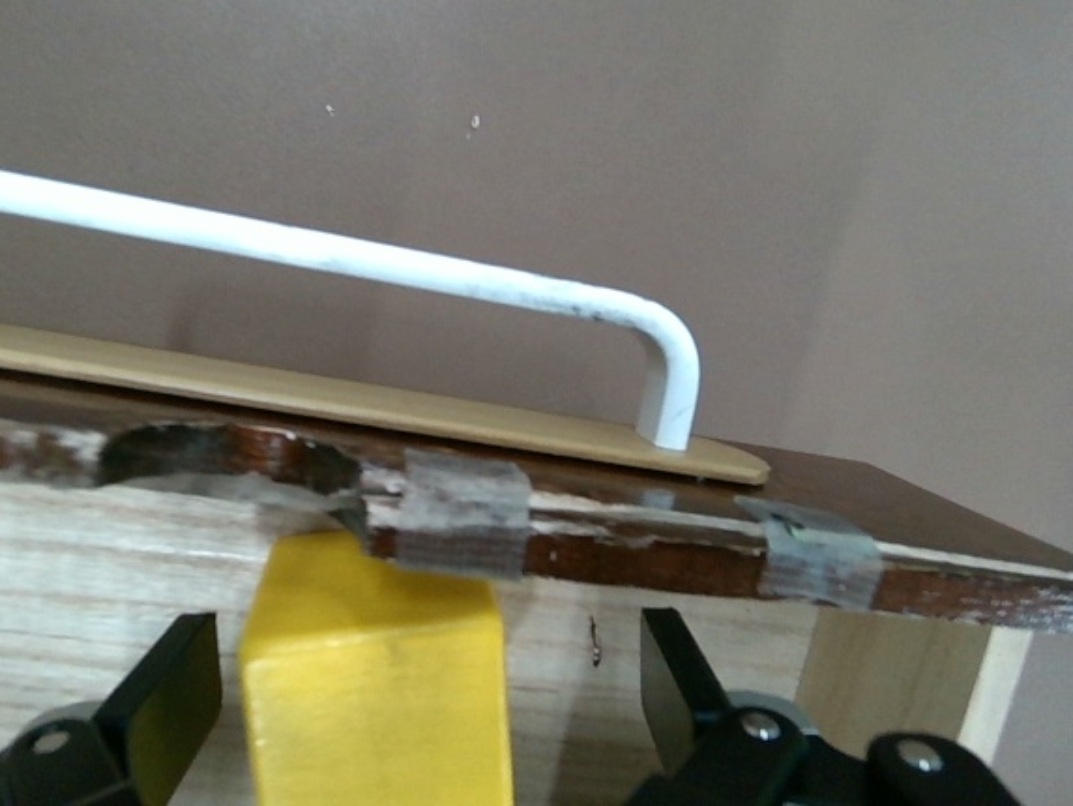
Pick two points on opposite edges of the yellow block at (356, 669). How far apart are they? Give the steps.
Actual size ≈ 4.8 cm
Endpoints: (240, 669), (504, 669)
Apparent size = 504 - 240 = 264 px
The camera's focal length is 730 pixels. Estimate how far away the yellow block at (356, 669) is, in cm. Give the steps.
Depth = focal length × actual size / apparent size = 730 × 4.8 / 264 = 13.3 cm
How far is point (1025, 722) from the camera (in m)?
0.355
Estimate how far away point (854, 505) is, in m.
0.149
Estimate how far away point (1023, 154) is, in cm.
30.5
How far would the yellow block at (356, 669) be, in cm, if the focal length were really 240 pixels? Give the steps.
Depth = focal length × actual size / apparent size = 240 × 4.8 / 264 = 4.4 cm
